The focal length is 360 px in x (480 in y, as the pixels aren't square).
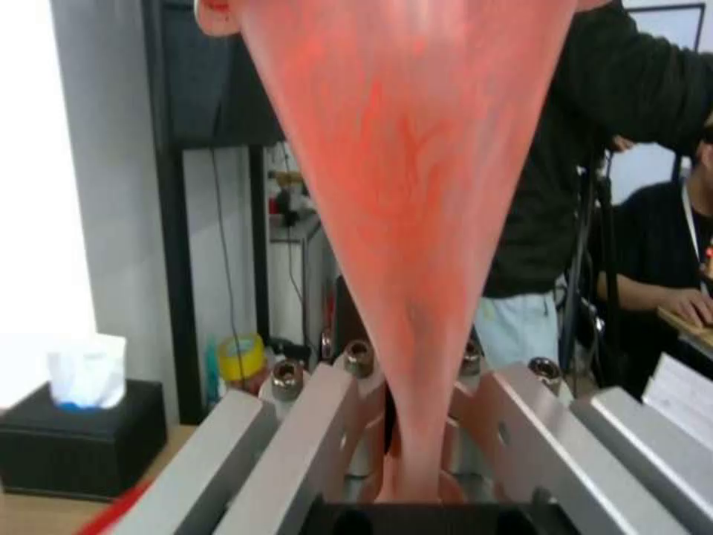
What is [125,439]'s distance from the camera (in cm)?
55.3

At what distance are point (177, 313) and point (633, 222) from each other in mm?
1863

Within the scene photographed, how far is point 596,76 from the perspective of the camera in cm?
74.7

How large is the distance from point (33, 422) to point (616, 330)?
1.515 metres

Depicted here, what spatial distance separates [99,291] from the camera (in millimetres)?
693

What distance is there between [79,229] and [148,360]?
0.285 meters

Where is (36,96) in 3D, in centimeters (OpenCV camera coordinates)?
(-54.3, -21.6, 60.4)

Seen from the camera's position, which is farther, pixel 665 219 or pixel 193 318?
pixel 665 219

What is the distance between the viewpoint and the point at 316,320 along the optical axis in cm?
217.0

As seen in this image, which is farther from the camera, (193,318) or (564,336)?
(564,336)

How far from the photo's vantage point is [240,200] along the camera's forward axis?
118.9cm

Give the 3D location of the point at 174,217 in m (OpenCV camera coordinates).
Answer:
(-0.386, -0.079, 0.753)

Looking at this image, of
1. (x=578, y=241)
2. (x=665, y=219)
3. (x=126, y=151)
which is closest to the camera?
(x=126, y=151)

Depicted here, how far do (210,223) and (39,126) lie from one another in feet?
1.437

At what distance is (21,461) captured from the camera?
1.783ft

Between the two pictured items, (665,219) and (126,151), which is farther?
(665,219)

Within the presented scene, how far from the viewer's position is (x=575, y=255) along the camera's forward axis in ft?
3.348

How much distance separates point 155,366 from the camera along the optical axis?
2.816 feet

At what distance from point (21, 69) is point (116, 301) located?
33.5 cm

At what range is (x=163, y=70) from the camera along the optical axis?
1.772ft

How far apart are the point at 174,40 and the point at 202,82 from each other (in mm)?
88

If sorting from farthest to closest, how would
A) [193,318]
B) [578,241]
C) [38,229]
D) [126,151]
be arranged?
[578,241] > [193,318] > [126,151] > [38,229]

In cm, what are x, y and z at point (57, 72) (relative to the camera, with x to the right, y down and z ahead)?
(-49.9, -24.3, 59.3)
